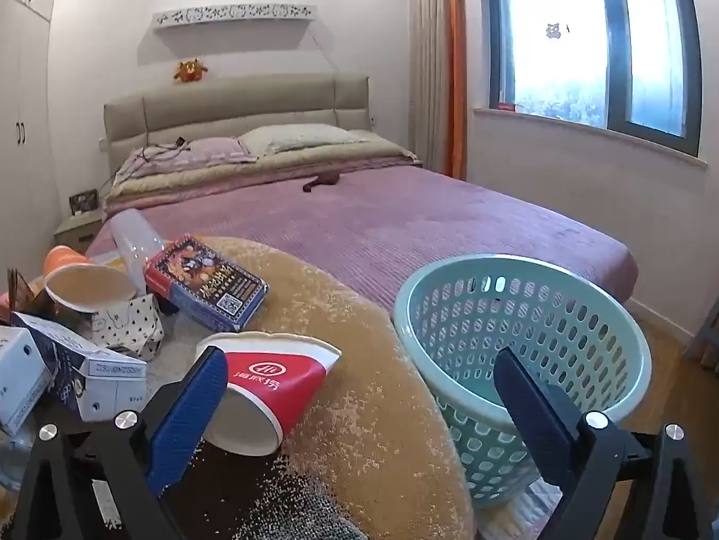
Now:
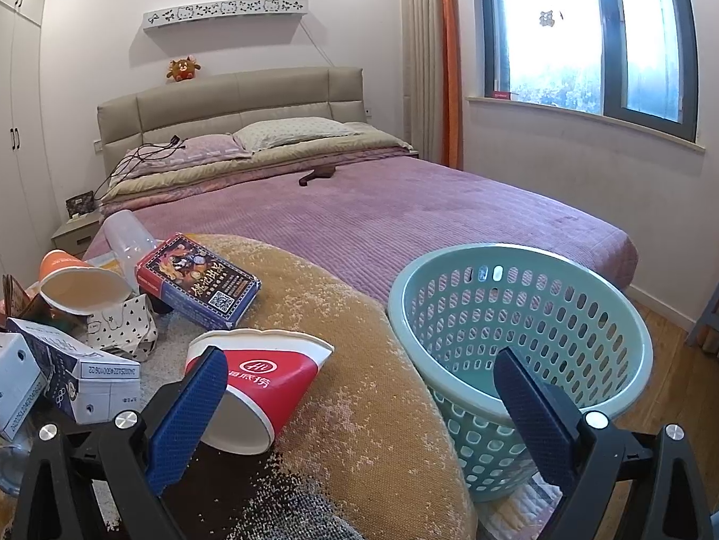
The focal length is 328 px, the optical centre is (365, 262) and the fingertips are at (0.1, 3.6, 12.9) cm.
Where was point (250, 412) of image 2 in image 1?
[259, 413]
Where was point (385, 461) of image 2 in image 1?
[391, 464]
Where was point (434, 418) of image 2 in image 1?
[438, 423]
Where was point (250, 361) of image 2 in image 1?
[258, 364]
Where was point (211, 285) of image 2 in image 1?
[220, 287]
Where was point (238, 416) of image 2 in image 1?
[247, 417]
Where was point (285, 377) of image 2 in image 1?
[294, 380]
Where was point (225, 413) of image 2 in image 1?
[233, 414]
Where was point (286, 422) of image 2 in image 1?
[293, 425]
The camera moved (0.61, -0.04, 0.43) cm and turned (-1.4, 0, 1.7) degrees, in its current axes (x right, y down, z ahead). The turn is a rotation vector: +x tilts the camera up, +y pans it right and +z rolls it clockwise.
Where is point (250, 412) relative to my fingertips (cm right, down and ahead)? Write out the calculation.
Same point in image 1: (259, 413)
Lens distortion: too large to triangulate
Estimated depth ≈ 13.8 cm
Right of the camera ≈ -5.5 cm
Down from the camera ≈ 7.2 cm
Offset = (right, down, depth) - fingertips = (-5.5, 7.2, 13.8) - (0.1, 3.6, 12.9) = (-5.6, 3.6, 0.9) cm
Is that point where the fingertips would close? no
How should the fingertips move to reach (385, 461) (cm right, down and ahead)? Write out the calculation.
Same point in image 1: (391, 464)
Lens distortion: too large to triangulate
Estimated depth ≈ 14.7 cm
Right of the camera ≈ 1.1 cm
Down from the camera ≈ 10.3 cm
Offset = (right, down, depth) - fingertips = (1.1, 10.3, 14.7) - (0.1, 3.6, 12.9) = (1.0, 6.7, 1.8) cm
Is that point where the fingertips would close? no
